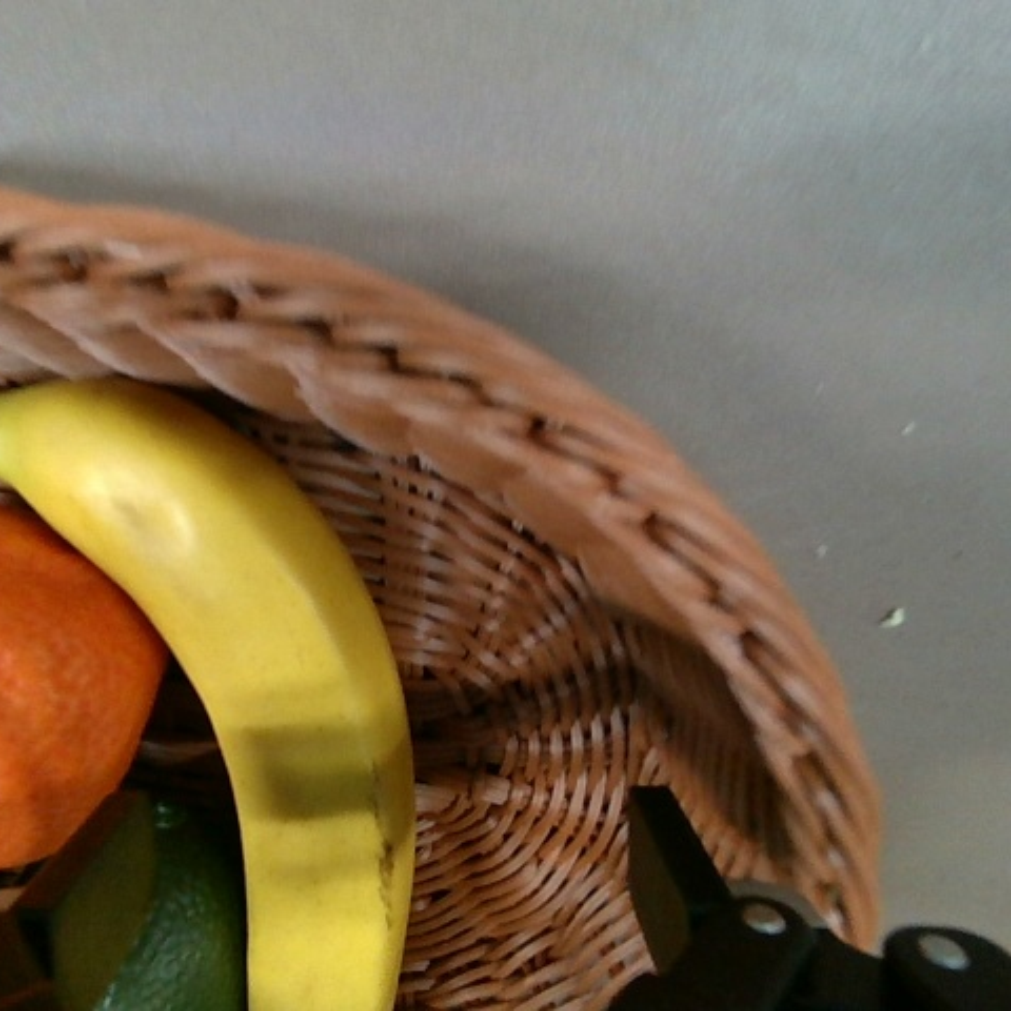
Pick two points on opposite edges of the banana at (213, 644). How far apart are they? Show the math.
Actual size ≈ 13.9 cm
Opposite edges: (49, 382), (401, 944)
Size in the image = √((401 − 49)² + (944 − 382)²) = 663 px
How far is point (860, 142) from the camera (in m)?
0.161
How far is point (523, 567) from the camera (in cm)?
18.2
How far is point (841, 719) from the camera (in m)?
0.128
